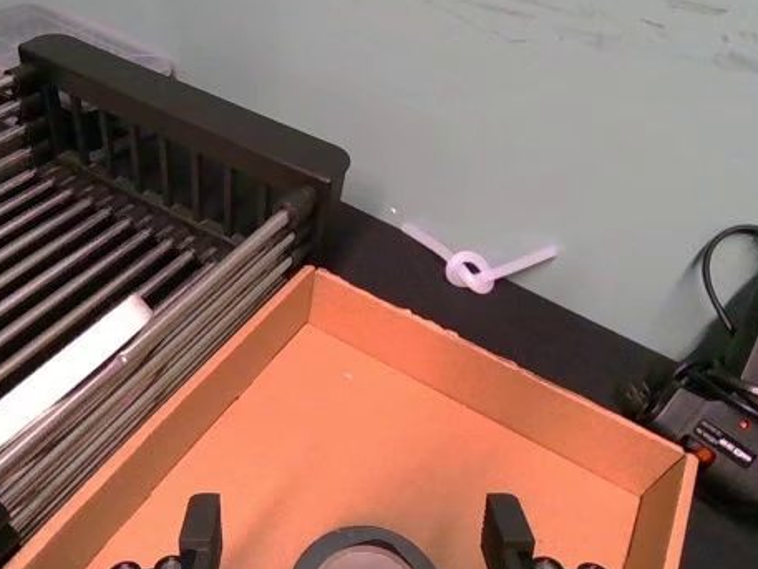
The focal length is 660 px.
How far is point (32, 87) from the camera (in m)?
0.380
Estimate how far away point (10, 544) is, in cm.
21.8
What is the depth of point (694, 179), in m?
0.312
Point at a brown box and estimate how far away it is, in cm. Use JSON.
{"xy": [344, 412], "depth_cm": 32.2}
